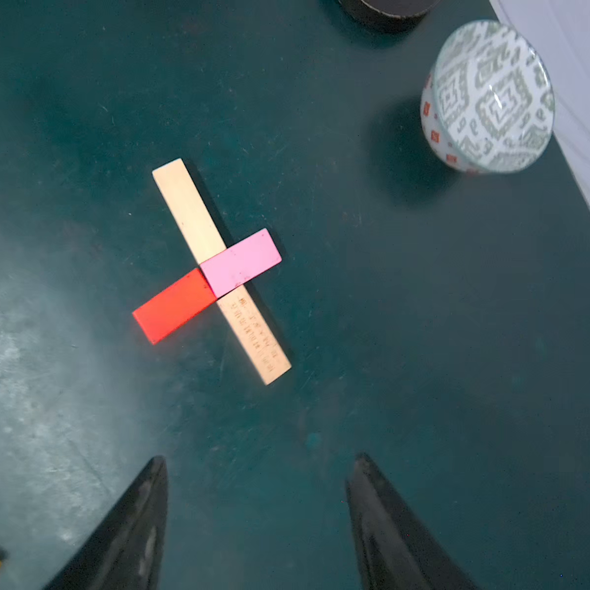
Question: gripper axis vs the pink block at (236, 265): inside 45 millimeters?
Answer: Yes.

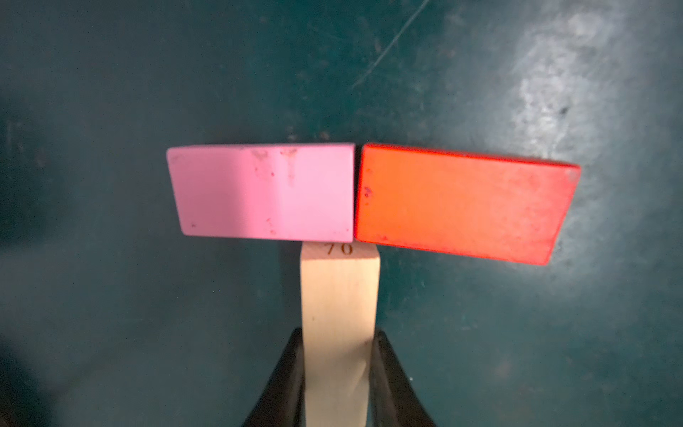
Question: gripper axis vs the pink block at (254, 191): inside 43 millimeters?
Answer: No.

